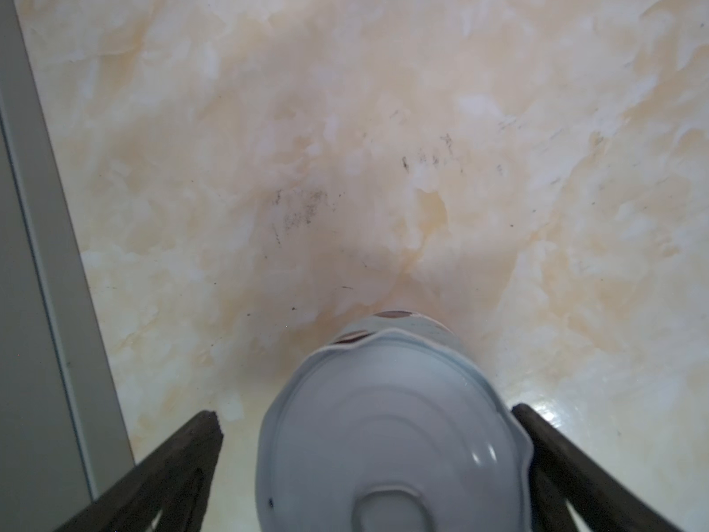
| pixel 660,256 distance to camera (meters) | 0.122 |
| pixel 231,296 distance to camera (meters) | 0.159 |
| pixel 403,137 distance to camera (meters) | 0.146 |
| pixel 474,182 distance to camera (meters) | 0.138 |
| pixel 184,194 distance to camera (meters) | 0.168 |
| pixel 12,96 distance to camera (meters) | 0.178 |
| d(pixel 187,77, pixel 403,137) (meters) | 0.131 |
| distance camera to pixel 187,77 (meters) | 0.172 |
